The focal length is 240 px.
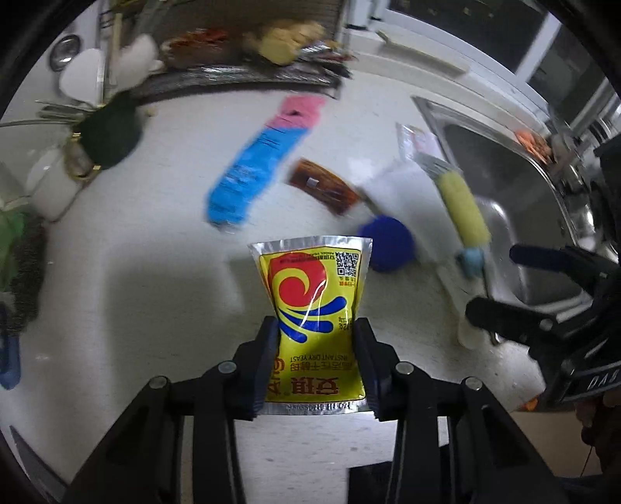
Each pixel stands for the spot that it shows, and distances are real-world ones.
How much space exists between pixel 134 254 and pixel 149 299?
48 mm

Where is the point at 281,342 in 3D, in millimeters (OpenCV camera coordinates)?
(-15, 41, 109)

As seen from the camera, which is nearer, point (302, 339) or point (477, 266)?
point (302, 339)

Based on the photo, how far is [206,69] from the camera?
0.224 metres

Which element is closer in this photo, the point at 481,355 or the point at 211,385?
the point at 211,385

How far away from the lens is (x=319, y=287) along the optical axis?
0.116 m

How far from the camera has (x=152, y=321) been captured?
155mm

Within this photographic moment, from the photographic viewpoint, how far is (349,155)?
0.241 metres

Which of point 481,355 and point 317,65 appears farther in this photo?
point 317,65

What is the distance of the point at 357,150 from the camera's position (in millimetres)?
246

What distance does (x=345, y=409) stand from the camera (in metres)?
0.103

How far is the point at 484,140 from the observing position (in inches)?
14.00

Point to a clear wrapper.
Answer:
[417, 141]

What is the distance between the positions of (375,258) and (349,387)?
108 mm

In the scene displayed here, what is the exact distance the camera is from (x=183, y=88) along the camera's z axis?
0.797ft

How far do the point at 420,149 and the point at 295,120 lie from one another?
0.545 feet

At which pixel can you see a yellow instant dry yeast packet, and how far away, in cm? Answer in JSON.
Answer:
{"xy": [313, 309], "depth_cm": 11.4}

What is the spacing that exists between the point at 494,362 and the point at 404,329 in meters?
0.123

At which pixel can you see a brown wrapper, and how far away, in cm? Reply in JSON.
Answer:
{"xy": [326, 185], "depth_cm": 21.3}

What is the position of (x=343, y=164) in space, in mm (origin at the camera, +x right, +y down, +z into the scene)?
(33, -100, 235)
